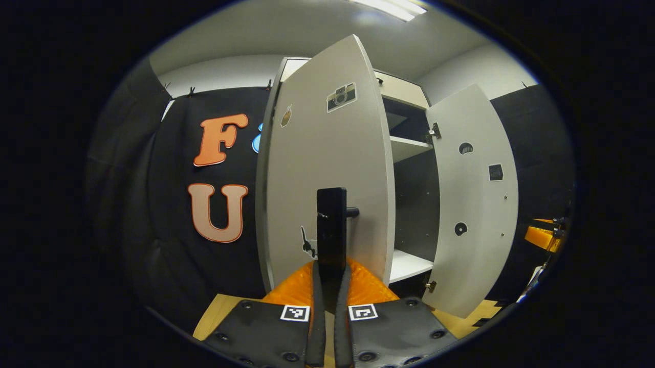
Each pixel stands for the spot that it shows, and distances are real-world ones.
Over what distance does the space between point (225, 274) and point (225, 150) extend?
61.1 cm

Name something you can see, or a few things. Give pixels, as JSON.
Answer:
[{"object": "hinge", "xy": [433, 133]}, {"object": "handle", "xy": [331, 224]}]

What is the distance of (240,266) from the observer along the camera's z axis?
0.537m

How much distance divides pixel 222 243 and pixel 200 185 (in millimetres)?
275

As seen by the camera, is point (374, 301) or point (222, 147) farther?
point (222, 147)

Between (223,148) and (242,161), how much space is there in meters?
0.110

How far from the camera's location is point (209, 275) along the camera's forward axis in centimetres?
49.0

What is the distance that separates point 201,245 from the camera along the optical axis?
1.632ft

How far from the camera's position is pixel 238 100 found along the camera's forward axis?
0.583m

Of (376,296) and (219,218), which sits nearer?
(376,296)

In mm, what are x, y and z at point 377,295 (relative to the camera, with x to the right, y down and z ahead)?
(35, 86, 86)

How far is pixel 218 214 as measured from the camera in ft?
1.768

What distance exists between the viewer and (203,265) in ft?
1.596

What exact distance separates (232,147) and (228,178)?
14.6cm

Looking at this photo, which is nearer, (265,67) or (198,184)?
(198,184)

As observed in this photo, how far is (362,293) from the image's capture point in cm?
8.9

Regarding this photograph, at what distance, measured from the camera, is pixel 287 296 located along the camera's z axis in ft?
0.272

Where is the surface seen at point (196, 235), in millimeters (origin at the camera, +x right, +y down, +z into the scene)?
(-540, 233, 494)
